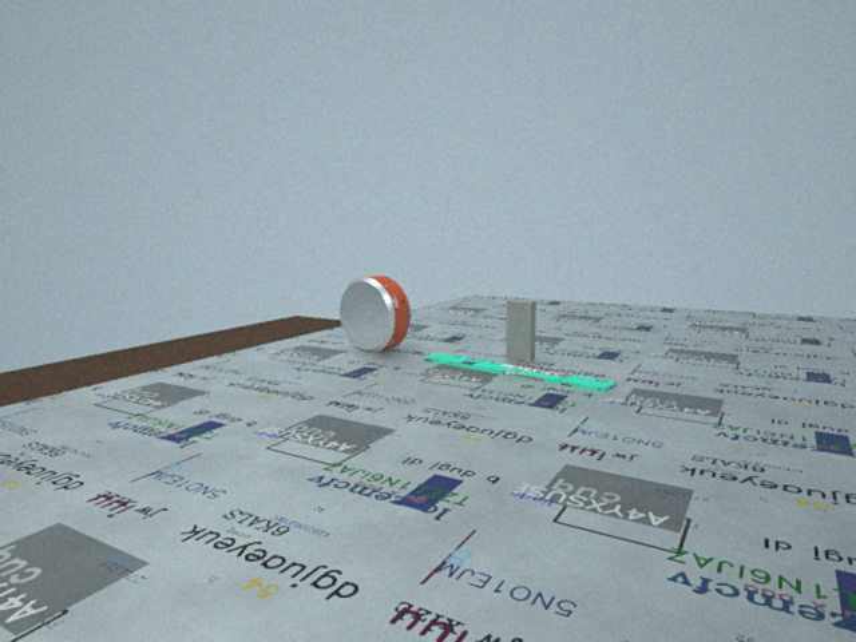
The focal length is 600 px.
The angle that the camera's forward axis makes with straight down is 81 deg.
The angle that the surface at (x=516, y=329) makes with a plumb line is 0 deg.
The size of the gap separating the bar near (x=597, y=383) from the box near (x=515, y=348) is 3 centimetres.
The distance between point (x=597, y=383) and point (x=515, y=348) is 12 centimetres.
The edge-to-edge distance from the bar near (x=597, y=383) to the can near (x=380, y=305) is 4 centimetres.
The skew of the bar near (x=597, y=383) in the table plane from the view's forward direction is 51 deg.
